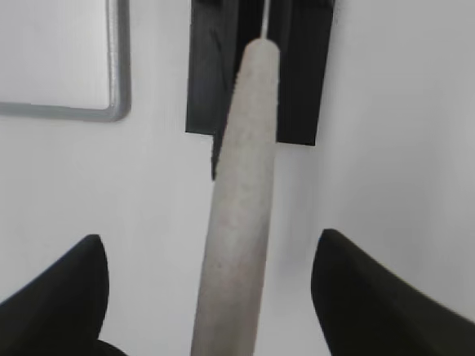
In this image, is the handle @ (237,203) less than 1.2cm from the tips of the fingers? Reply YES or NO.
NO.
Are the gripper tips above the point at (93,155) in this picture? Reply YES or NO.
NO.
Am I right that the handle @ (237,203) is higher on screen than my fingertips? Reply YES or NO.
YES.
